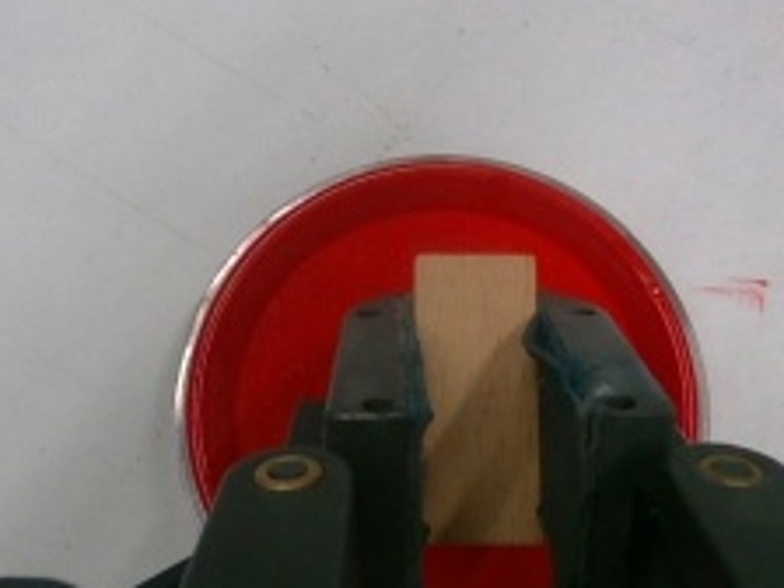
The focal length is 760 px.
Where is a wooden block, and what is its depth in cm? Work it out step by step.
Pixel: (484, 341)
Edges: (475, 253), (479, 543)
Span in pixels = sqrt((479 - 475)^2 + (543 - 253)^2) = 290 px
Physical span ≈ 3.8 cm
Distance from the camera = focal length * physical span / span in pixels = 760 * 3.8 / 290 = 10.0 cm
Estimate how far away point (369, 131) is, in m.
0.133
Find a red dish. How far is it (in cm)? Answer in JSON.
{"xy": [267, 323], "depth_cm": 11.5}
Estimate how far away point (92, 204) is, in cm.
13.1
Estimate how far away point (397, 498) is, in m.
0.082
